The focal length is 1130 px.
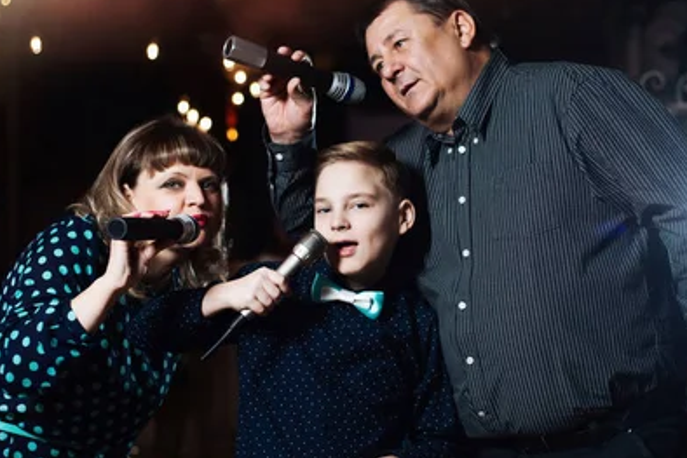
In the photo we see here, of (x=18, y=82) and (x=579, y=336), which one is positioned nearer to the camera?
(x=579, y=336)

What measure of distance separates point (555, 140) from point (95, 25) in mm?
6474

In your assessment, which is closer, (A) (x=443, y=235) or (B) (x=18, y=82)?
(A) (x=443, y=235)

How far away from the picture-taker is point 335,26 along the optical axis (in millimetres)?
8104

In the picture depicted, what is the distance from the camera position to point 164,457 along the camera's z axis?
590cm

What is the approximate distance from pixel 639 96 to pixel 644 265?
0.28m

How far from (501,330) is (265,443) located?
417 mm

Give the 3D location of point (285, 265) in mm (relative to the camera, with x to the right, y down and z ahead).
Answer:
(-87, 55, 1680)

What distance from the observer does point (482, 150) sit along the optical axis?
1.88 m

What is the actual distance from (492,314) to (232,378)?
14.2 ft

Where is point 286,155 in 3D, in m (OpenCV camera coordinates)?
(-0.10, -0.12, 1.92)

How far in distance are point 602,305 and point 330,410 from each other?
46 cm

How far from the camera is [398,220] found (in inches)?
74.6

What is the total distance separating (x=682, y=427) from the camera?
6.13ft

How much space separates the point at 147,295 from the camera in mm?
1924

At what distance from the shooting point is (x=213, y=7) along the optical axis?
296 inches

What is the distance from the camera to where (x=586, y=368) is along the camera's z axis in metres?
1.78

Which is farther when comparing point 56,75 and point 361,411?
point 56,75

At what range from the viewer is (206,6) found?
751 cm

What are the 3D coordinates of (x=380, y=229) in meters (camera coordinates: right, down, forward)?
(0.06, 0.00, 1.84)

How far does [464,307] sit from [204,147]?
0.54 metres
